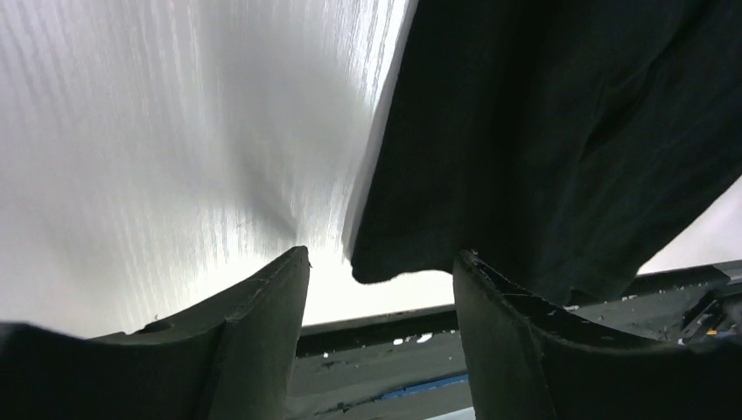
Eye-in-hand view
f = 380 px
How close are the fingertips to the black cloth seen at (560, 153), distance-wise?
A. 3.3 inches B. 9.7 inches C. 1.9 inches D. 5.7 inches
A
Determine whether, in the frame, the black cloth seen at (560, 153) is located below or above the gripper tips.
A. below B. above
B
